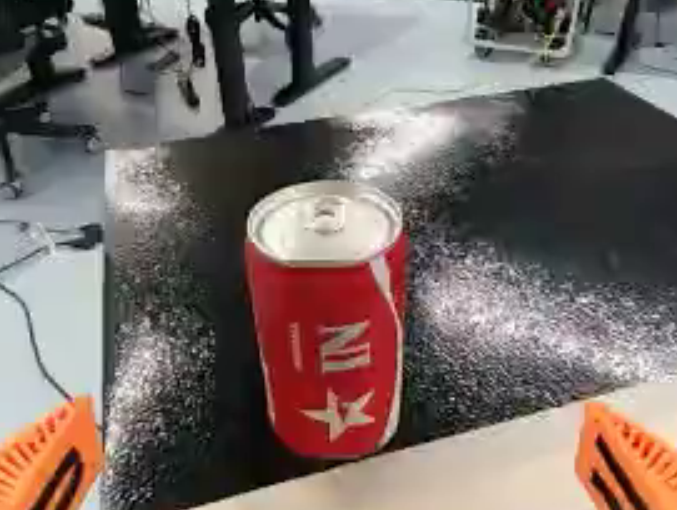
### how far apart the spot at (478,238) and the red can near (331,326)
(1) 20 centimetres
(2) 44 centimetres
(3) 211 centimetres
(4) 96 centimetres
1

### What's the straight distance from the spot at (66,183) over to the spot at (608,166)?
(1) 382 centimetres
(2) 195 centimetres
2

### What depth does the camera see the red can near (331,326) at?
(1) 21 centimetres
(2) 13 centimetres
(3) 33 centimetres
1

### What's the distance from my viewpoint to the spot at (38,228)?
(1) 369 centimetres
(2) 182 centimetres
2

